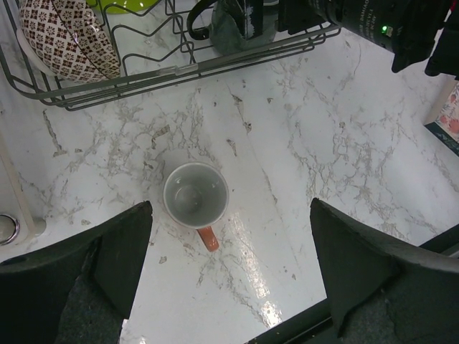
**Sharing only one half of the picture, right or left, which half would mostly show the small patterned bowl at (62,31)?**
Left.

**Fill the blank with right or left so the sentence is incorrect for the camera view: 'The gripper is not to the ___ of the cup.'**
Right.

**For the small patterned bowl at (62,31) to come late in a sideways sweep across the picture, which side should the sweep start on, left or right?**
Right.

